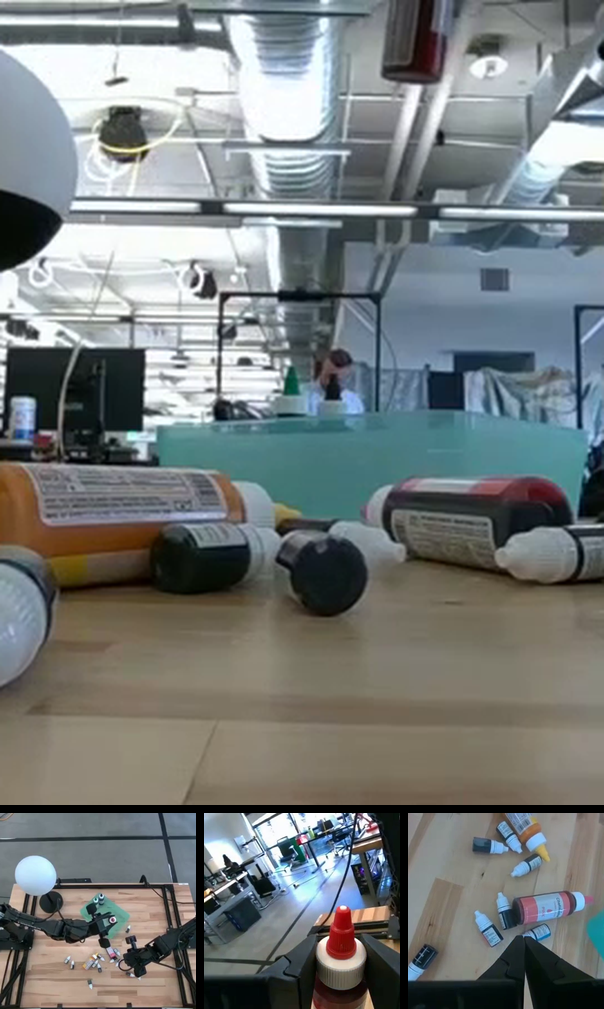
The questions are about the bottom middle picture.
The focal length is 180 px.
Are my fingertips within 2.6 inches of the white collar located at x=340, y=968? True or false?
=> True
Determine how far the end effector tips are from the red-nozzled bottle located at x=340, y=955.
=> Roughly 2.4 centimeters
